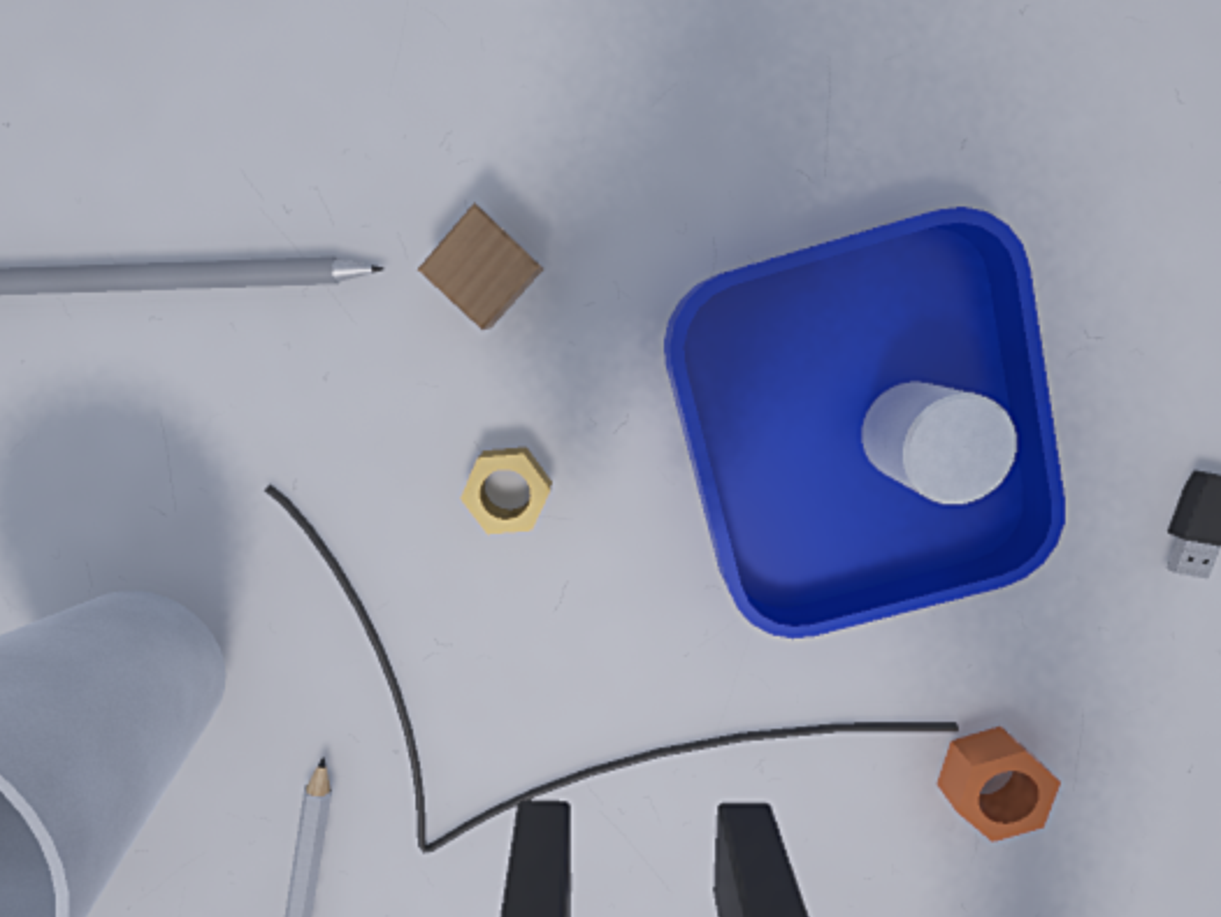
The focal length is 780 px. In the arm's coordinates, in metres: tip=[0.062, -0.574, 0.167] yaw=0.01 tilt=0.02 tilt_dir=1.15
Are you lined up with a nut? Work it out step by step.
Nut: at (493, 511)
Where the gripper would land: (619, 615)
Error right in the image: about -0.043 m
Error up in the image: about 0.040 m
Image right, in the arm's axes = (cos(yaw), sin(yaw)) = (cos(0.01), sin(0.01)) = (1.000, 0.010)
Image up, in the arm's axes = (-sin(yaw), cos(yaw)) = (-0.010, 1.000)
Move = error right * image right + error up * image up = -0.043 * (1.000, 0.010) + 0.040 * (-0.010, 1.000) = (-0.043, 0.040) m
Goal = tip + move = (0.062, -0.574) + (-0.043, 0.040) = (0.019, -0.534) m
Distance to move = sqrt((-0.043)^2 + 0.040^2) = 0.059 m
Lined up (within 0.02 m)? 0.059 >= 0.02, so no
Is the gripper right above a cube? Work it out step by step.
Cube: at (479, 268)
Where the gripper would land: (619, 615)
Error right in the image: about -0.043 m
Error up in the image: about 0.117 m
Image right, in the arm's axes = (cos(yaw), sin(yaw)) = (cos(0.01), sin(0.01)) = (1.000, 0.010)
Image up, in the arm's axes = (-sin(yaw), cos(yaw)) = (-0.010, 1.000)
Move = error right * image right + error up * image up = -0.043 * (1.000, 0.010) + 0.117 * (-0.010, 1.000) = (-0.044, 0.117) m
Goal = tip + move = (0.062, -0.574) + (-0.044, 0.117) = (0.018, -0.457) m
Distance to move = sqrt((-0.044)^2 + 0.117^2) = 0.125 m
Lined up (within 0.02 m)? 0.125 >= 0.02, so no
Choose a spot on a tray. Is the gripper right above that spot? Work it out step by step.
Tray: at (815, 395)
Where the gripper would land: (619, 615)
Error right in the image: about 0.064 m
Error up in the image: about 0.078 m
Image right, in the arm's axes = (cos(yaw), sin(yaw)) = (cos(0.01), sin(0.01)) = (1.000, 0.010)
Image up, in the arm's axes = (-sin(yaw), cos(yaw)) = (-0.010, 1.000)
Move = error right * image right + error up * image up = 0.064 * (1.000, 0.010) + 0.078 * (-0.010, 1.000) = (0.063, 0.079) m
Goal = tip + move = (0.062, -0.574) + (0.063, 0.079) = (0.125, -0.495) m
Distance to move = sqrt(0.063^2 + 0.079^2) = 0.101 m
Lined up (within 0.02 m)? 0.101 >= 0.02, so no
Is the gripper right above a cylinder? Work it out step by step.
Cylinder: at (938, 442)
Where the gripper would land: (619, 615)
Error right in the image: about 0.089 m
Error up in the image: about 0.069 m
Image right, in the arm's axes = (cos(yaw), sin(yaw)) = (cos(0.01), sin(0.01)) = (1.000, 0.010)
Image up, in the arm's axes = (-sin(yaw), cos(yaw)) = (-0.010, 1.000)
Move = error right * image right + error up * image up = 0.089 * (1.000, 0.010) + 0.069 * (-0.010, 1.000) = (0.088, 0.070) m
Goal = tip + move = (0.062, -0.574) + (0.088, 0.070) = (0.150, -0.504) m
Distance to move = sqrt(0.088^2 + 0.070^2) = 0.112 m
Lined up (within 0.02 m)? 0.112 >= 0.02, so no
